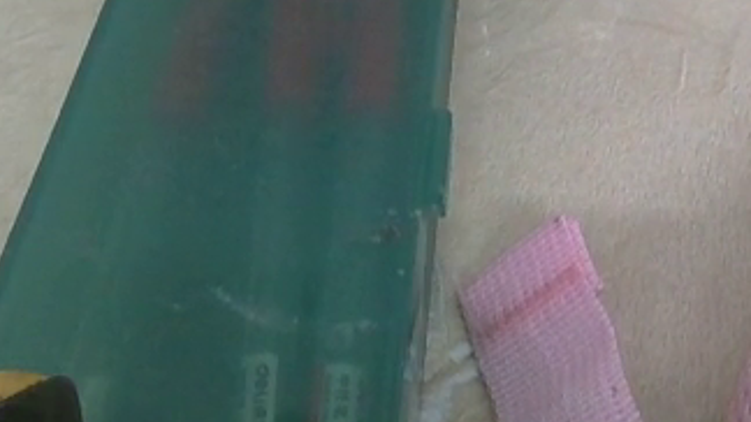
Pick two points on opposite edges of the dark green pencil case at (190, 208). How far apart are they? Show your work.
True size ≈ 6.7 cm
Edge pixels: (28, 190), (434, 236)
Apparent size = √((434 - 28)² + (236 - 190)²) = 409 px
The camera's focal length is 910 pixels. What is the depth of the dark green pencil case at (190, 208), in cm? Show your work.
Distance from the camera = focal length · true size / apparent size = 910 · 6.7 / 409 = 14.9 cm
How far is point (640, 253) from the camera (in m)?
0.166
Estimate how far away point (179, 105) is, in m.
0.158
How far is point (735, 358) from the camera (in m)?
0.153
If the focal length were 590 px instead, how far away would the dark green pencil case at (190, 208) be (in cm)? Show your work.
Distance from the camera = focal length · true size / apparent size = 590 · 6.7 / 409 = 9.7 cm
